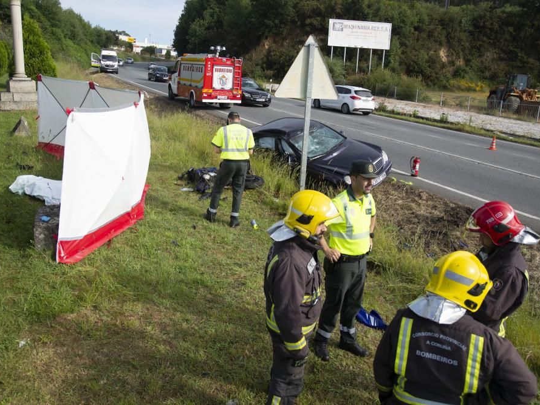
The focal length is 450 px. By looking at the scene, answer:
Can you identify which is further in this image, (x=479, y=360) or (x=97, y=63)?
(x=97, y=63)

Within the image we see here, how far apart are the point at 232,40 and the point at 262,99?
48434 mm

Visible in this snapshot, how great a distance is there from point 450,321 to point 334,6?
202 ft

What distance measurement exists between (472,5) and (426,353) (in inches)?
2510

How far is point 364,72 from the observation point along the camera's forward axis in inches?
1851

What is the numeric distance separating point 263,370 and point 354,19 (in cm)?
5889

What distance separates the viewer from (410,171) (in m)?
11.2

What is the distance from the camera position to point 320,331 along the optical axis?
12.8ft

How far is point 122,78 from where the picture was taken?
41.0 meters

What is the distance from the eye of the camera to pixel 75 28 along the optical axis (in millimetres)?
58961

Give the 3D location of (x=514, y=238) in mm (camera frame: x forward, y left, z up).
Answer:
(2792, -1492, -222)

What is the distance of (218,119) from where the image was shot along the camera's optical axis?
1806cm

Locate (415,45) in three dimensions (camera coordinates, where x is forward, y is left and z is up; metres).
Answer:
(51.36, -16.36, 17.69)

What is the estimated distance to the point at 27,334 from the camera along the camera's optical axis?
12.4 ft

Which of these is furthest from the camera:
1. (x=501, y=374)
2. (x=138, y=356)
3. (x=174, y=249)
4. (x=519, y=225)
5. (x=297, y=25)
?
(x=297, y=25)

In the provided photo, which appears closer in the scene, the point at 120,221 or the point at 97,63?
the point at 120,221

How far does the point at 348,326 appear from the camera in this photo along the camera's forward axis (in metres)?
3.95

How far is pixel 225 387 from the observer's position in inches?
134

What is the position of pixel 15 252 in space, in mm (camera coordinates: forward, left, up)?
(5058, 2896, -573)

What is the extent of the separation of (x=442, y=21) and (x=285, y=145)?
52088 mm

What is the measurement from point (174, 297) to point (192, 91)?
18.7 meters

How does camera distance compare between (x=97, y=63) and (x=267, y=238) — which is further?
(x=97, y=63)

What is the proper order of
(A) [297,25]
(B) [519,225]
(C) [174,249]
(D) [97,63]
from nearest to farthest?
(B) [519,225] < (C) [174,249] < (D) [97,63] < (A) [297,25]
